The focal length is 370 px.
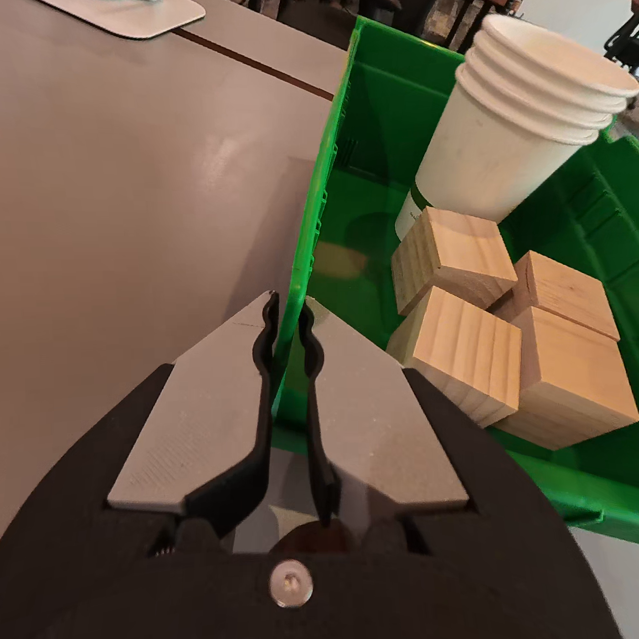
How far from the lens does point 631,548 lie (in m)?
0.204

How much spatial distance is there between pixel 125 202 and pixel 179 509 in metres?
0.236

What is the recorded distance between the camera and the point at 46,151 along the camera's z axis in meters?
0.244

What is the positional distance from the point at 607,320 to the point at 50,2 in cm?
56.2

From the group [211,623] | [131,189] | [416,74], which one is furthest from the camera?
[416,74]

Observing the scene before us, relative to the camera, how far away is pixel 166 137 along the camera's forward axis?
29.5 cm

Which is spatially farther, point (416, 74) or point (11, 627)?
point (416, 74)

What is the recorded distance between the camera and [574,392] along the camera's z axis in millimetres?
173

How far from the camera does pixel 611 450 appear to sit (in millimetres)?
204

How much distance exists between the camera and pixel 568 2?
5.001 m

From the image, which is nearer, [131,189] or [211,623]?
[211,623]

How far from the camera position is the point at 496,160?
22.0cm

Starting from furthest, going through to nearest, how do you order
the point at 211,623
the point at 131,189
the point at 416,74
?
the point at 416,74
the point at 131,189
the point at 211,623

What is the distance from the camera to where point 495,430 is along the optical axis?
0.678ft

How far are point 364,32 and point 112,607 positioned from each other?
1.107 feet

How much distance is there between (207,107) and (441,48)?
20.2 cm

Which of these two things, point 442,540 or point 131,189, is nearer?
point 442,540

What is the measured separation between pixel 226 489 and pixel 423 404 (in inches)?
1.86

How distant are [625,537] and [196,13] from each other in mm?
621

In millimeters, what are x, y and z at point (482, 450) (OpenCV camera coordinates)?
(32, 27, 76)

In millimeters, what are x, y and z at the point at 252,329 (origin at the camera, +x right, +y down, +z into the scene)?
(-21, 3, 108)

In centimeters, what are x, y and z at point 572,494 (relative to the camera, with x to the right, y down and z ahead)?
(9.3, 6.6, 14.4)

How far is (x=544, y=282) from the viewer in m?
0.222
